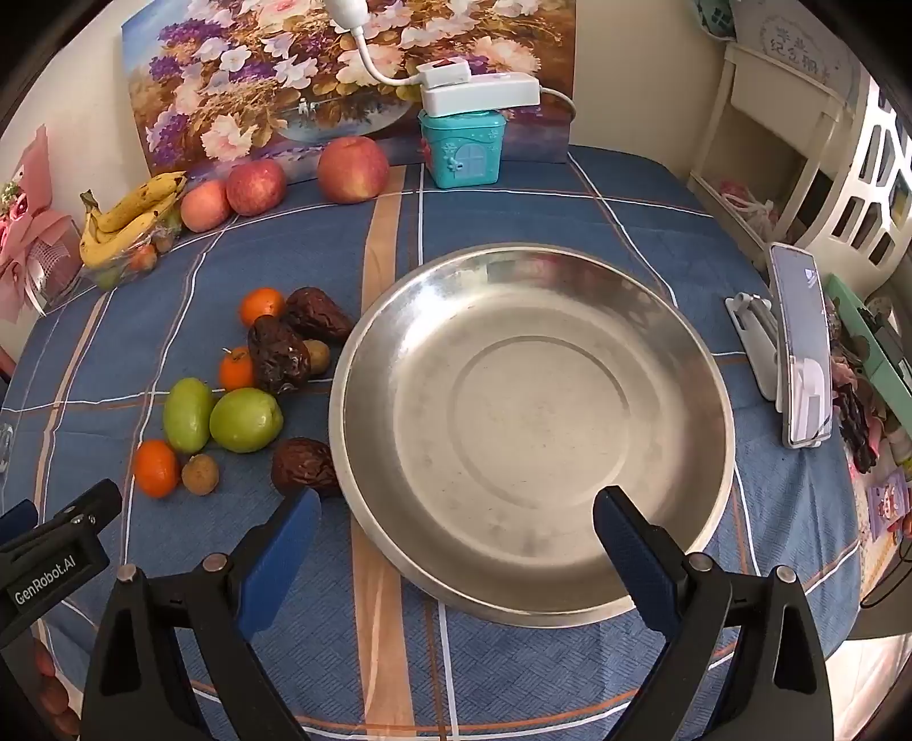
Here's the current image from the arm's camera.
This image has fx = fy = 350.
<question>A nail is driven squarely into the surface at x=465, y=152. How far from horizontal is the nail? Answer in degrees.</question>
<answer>Roughly 2 degrees.</answer>
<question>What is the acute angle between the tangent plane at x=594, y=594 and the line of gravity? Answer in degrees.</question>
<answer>Roughly 25 degrees.</answer>
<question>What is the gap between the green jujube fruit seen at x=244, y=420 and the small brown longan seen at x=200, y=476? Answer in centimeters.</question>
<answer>Roughly 1.2 cm.</answer>
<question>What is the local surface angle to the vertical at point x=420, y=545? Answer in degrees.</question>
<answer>Roughly 30 degrees.</answer>
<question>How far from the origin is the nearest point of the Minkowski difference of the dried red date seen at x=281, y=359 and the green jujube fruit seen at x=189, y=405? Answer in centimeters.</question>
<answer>Roughly 4.2 cm.</answer>
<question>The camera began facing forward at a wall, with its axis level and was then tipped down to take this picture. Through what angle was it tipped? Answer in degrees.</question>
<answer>Roughly 58 degrees.</answer>
